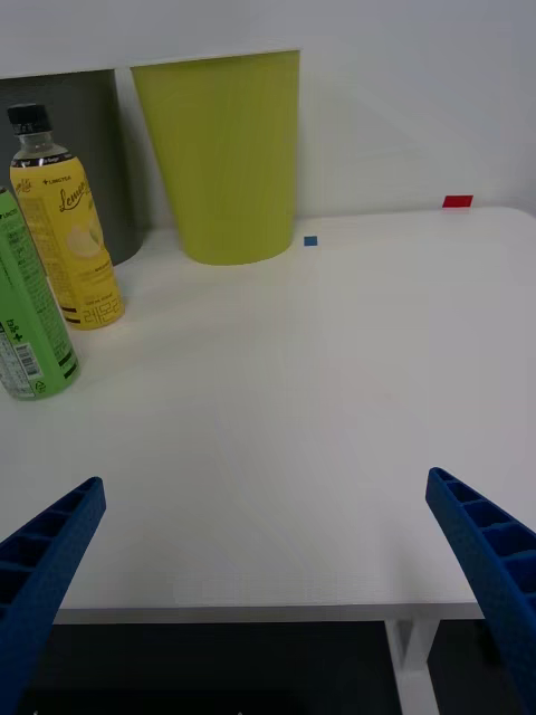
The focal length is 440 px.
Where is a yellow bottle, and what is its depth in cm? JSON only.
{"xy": [56, 199], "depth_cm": 38.5}
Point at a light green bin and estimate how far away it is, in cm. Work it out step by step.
Pixel: (226, 152)
Edges: (215, 59), (235, 263)
Span in pixels = √((235 − 215)² + (263 − 59)²) = 205 px
Actual span ≈ 22.3 cm
Depth = focal length × actual span / span in pixels = 440 × 22.3 / 205 = 47.9 cm
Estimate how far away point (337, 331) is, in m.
0.426
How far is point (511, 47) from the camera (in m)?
0.563
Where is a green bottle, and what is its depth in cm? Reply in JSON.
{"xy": [36, 351], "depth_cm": 34.6}
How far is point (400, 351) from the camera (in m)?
0.390
